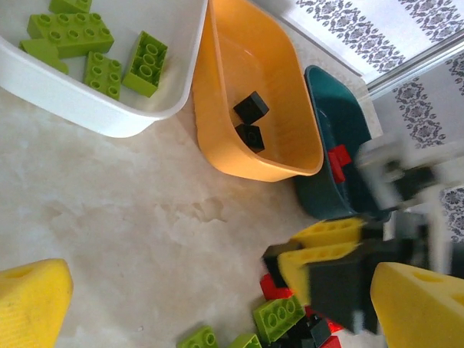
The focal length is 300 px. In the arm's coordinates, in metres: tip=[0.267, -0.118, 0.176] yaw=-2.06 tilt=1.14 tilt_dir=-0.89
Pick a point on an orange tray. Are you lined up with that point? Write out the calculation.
Orange tray: at (247, 54)
Spot straight below the gripper: (64, 311)
Error right in the image ≈ 0.167 m
Error up in the image ≈ 0.368 m
Image right, in the arm's axes = (cos(yaw), sin(yaw)) = (cos(-2.06), sin(-2.06)) = (-0.470, -0.883)
Image up, in the arm's axes = (-sin(yaw), cos(yaw)) = (0.883, -0.470)
Move = error right × image right + error up × image up = 0.167 × (-0.470, -0.883) + 0.368 × (0.883, -0.470) = (0.246, -0.320) m
Target = tip + move = (0.267, -0.118) + (0.246, -0.320) = (0.513, -0.438) m
Length of the move = √(0.246² + (-0.320)²) = 0.404 m
Lined up (within 0.02 m)? 0.404 ≥ 0.02, so no
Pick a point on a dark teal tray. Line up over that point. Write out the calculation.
Dark teal tray: at (325, 198)
Spot straight below the gripper: (64, 311)
Error right in the image ≈ 0.262 m
Error up in the image ≈ 0.142 m
Image right, in the arm's axes = (cos(yaw), sin(yaw)) = (cos(-2.06), sin(-2.06)) = (-0.470, -0.883)
Image up, in the arm's axes = (-sin(yaw), cos(yaw)) = (0.883, -0.470)
Move = error right × image right + error up × image up = 0.262 × (-0.470, -0.883) + 0.142 × (0.883, -0.470) = (0.002, -0.298) m
Target = tip + move = (0.267, -0.118) + (0.002, -0.298) = (0.269, -0.416) m
Length of the move = √(0.002² + (-0.298)²) = 0.298 m
Lined up before the move (within 0.02 m)? 0.298 ≥ 0.02, so no
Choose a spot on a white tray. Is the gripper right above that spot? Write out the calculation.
White tray: at (166, 8)
Spot straight below the gripper: (64, 311)
Error right in the image ≈ 0.027 m
Error up in the image ≈ 0.344 m
Image right, in the arm's axes = (cos(yaw), sin(yaw)) = (cos(-2.06), sin(-2.06)) = (-0.470, -0.883)
Image up, in the arm's axes = (-sin(yaw), cos(yaw)) = (0.883, -0.470)
Move = error right × image right + error up × image up = 0.027 × (-0.470, -0.883) + 0.344 × (0.883, -0.470) = (0.291, -0.186) m
Target = tip + move = (0.267, -0.118) + (0.291, -0.186) = (0.558, -0.304) m
Length of the move = √(0.291² + (-0.186)²) = 0.345 m
Lined up (within 0.02 m)? 0.345 ≥ 0.02, so no
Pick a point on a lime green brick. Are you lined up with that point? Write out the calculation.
Lime green brick: at (78, 34)
Spot straight below the gripper: (64, 311)
Error right in the image ≈ -0.053 m, after correcting for the viewing angle (in raw pixels, the point is right of the landing spot)
Error up in the image ≈ 0.214 m
Image right, in the arm's axes = (cos(yaw), sin(yaw)) = (cos(-2.06), sin(-2.06)) = (-0.470, -0.883)
Image up, in the arm's axes = (-sin(yaw), cos(yaw)) = (0.883, -0.470)
Move = error right × image right + error up × image up = -0.053 × (-0.470, -0.883) + 0.214 × (0.883, -0.470) = (0.214, -0.054) m
Target = tip + move = (0.267, -0.118) + (0.214, -0.054) = (0.481, -0.172) m
Length of the move = √(0.214² + (-0.054)²) = 0.221 m
Lined up (within 0.02 m)? 0.221 ≥ 0.02, so no
